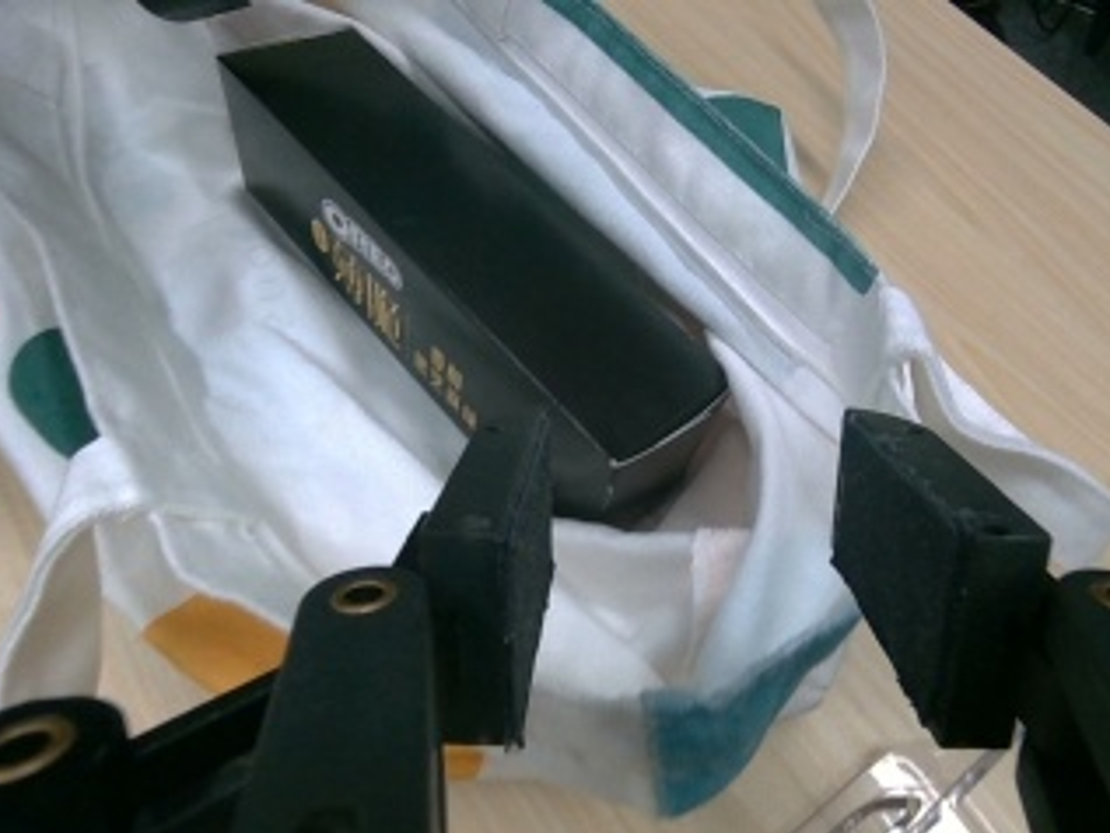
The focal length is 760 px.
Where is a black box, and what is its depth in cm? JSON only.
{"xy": [502, 299], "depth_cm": 20.7}
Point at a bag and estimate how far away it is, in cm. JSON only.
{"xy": [229, 446], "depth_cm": 20.0}
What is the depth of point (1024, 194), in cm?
34.2
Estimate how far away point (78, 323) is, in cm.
18.1
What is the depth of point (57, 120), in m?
0.245
